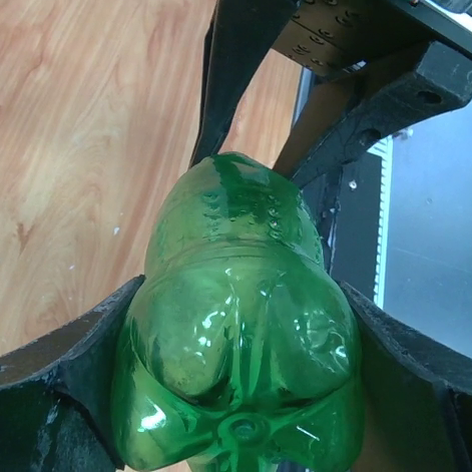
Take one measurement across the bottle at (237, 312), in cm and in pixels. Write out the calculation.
Physical size ≈ 5.1 cm
Edges: (128, 312), (352, 312)
Size in the image = 352 - 128 = 224 px
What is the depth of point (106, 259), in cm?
35.4
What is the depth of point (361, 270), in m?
0.45
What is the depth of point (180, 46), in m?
0.45
